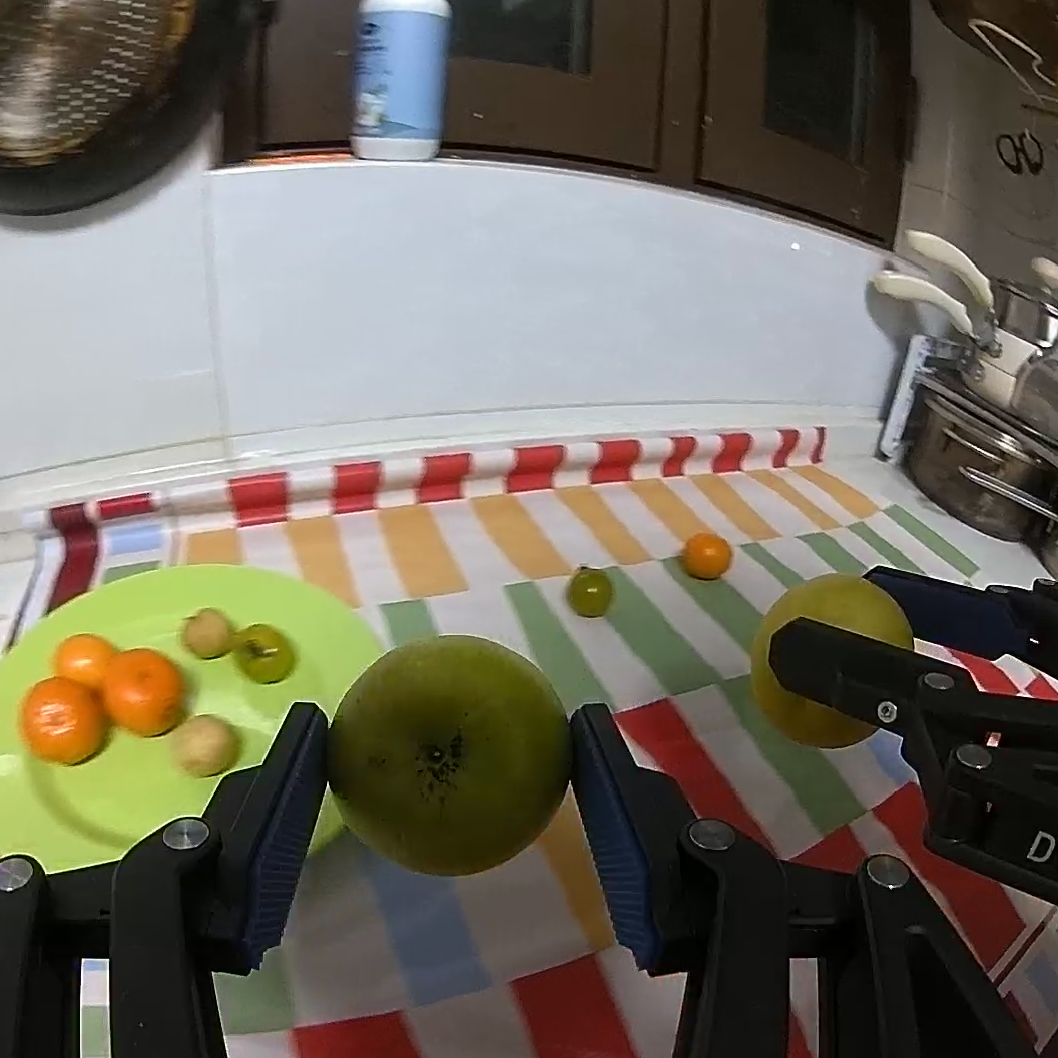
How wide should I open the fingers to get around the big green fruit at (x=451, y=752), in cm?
~4.6 cm
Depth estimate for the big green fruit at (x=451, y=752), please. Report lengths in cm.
~10.6 cm
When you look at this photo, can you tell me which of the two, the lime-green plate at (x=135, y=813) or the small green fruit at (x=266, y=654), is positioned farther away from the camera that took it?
the small green fruit
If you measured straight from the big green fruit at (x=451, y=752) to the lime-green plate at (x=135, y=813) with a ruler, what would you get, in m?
~0.197 m
